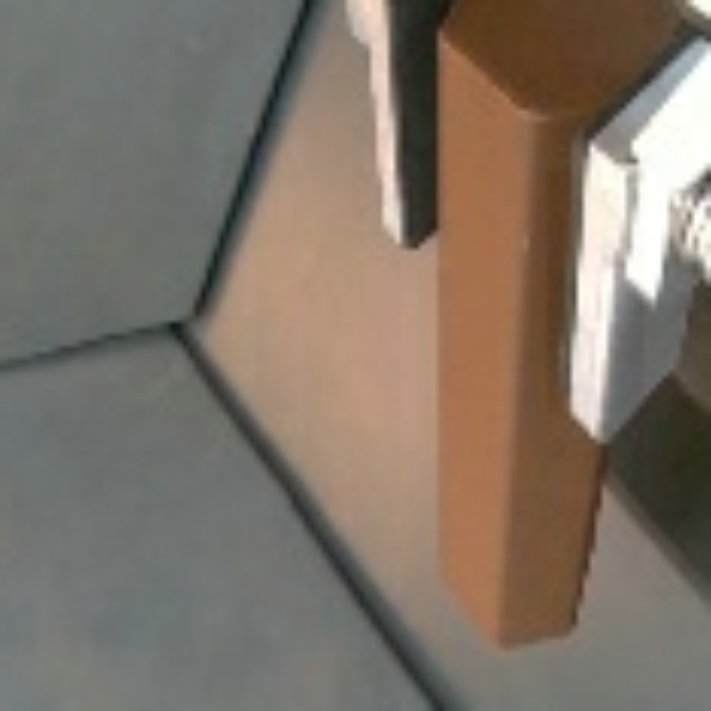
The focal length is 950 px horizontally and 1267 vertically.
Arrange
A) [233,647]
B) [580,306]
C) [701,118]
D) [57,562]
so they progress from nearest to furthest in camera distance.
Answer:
[701,118], [580,306], [233,647], [57,562]

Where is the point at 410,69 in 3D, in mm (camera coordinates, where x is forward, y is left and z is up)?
(142, -8, 31)

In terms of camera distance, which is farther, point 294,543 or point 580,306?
point 294,543

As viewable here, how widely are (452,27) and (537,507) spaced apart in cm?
6.9

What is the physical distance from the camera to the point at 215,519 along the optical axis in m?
0.447

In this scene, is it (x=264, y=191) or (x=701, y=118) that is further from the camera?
(x=264, y=191)

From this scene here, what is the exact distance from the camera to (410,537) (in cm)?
40.9

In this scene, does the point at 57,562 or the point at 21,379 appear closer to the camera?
the point at 57,562

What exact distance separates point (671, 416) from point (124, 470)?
26.6cm

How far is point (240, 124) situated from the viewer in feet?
1.478

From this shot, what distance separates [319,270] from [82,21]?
129 millimetres

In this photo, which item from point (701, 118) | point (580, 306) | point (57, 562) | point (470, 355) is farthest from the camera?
point (57, 562)

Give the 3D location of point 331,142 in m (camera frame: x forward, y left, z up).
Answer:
(0.431, 0.009, 0.070)

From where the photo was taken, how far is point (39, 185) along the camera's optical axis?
1.532 ft

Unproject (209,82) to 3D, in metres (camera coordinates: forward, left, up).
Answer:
(0.444, 0.063, 0.091)

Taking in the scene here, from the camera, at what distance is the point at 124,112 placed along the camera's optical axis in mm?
452

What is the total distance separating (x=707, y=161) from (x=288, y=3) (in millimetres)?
345

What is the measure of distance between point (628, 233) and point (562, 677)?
0.270 meters

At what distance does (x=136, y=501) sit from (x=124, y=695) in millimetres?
71

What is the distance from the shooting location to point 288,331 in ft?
1.483

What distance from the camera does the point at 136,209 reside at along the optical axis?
1.537 feet

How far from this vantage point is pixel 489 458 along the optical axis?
6.63 inches

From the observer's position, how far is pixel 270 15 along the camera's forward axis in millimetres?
433
